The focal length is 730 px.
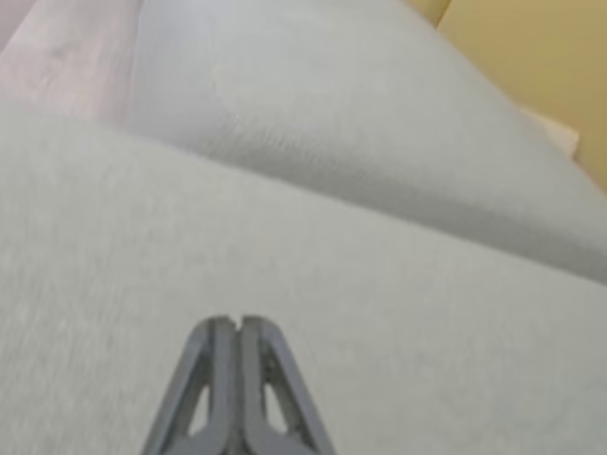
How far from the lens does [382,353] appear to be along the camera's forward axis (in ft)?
1.073

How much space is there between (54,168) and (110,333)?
0.415 feet

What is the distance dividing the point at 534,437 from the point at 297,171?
0.401 metres

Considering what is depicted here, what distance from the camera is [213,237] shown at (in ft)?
1.167

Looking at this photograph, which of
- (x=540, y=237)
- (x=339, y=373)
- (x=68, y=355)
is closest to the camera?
(x=68, y=355)

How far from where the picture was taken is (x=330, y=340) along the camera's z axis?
1.043ft

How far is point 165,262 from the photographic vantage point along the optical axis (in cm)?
31.8

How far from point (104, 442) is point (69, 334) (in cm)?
4.9

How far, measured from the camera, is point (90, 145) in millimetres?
405

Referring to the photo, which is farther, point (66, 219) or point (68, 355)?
point (66, 219)

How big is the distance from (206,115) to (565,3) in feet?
2.749

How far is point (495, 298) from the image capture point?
0.435 m

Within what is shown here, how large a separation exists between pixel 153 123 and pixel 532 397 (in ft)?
1.835

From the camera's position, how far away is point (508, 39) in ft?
4.652

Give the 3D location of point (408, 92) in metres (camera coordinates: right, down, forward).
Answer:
(0.116, -0.152, 0.852)

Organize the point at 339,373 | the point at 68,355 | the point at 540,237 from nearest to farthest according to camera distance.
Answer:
the point at 68,355
the point at 339,373
the point at 540,237

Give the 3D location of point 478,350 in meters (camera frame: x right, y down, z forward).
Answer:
(0.085, 0.061, 0.367)

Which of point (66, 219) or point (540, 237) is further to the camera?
point (540, 237)

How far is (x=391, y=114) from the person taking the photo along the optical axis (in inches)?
30.44

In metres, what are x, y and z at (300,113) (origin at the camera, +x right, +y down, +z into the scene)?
(-0.004, -0.107, 0.702)

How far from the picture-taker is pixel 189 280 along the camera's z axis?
31.3cm

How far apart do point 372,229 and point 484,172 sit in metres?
0.353
